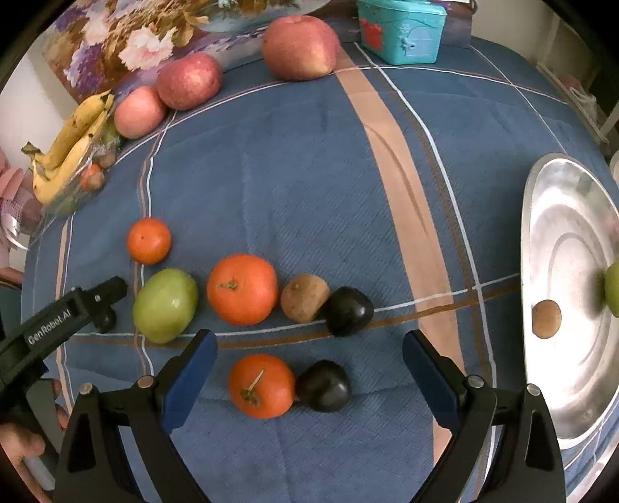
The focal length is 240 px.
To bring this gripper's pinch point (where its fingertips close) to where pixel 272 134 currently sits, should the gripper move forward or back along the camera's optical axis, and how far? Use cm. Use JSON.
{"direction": "forward", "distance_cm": 3.6}

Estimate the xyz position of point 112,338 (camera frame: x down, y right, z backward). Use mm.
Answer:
(67, -180, -157)

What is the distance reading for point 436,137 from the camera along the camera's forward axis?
0.461ft

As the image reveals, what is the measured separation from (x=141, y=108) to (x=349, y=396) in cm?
34.0

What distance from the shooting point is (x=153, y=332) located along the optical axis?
0.397 ft

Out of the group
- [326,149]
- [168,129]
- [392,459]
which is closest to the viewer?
[392,459]

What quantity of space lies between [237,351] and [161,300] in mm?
56

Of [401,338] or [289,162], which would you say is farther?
[289,162]

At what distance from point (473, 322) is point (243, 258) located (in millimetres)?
138

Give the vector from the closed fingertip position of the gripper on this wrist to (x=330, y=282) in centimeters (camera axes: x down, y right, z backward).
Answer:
(-2.7, 1.2, -0.6)

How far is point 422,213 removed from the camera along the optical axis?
0.133 metres

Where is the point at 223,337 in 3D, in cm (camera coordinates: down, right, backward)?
(4.6, -5.4, -14.0)

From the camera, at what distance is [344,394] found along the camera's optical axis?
0.354 ft

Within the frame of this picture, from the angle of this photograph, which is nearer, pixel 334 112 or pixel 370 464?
pixel 370 464

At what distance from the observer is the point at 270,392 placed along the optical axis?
10.3 cm

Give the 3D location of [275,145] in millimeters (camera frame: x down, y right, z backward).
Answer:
(-90, -24, -162)

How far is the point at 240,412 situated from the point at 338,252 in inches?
4.65

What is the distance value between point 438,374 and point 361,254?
0.081 metres

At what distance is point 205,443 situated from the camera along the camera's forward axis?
0.406 feet

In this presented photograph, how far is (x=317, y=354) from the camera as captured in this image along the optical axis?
12.8 cm

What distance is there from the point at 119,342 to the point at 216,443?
0.400 ft

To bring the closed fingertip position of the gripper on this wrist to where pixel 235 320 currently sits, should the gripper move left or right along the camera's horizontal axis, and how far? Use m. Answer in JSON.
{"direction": "left", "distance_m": 0.040}

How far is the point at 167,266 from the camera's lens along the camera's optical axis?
15.9 cm

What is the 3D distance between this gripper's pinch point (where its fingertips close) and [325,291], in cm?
2.7

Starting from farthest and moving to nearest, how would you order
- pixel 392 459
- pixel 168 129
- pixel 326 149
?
pixel 168 129
pixel 326 149
pixel 392 459

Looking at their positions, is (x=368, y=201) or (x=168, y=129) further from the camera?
(x=168, y=129)

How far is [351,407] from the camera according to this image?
0.383 ft
